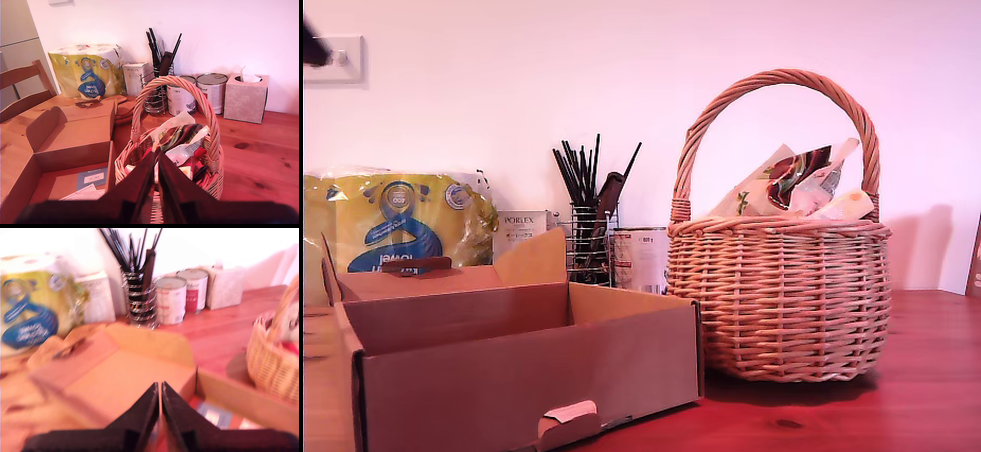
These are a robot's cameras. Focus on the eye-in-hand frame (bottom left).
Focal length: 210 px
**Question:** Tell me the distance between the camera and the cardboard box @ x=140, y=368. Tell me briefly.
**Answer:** 41 cm from the camera.

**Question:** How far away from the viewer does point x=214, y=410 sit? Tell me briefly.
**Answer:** About 38 cm from the camera.

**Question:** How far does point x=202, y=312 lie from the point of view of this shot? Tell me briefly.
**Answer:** 70 cm from the camera.

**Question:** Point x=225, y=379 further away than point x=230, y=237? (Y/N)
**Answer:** N

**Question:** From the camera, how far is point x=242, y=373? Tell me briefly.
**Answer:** About 46 cm from the camera.

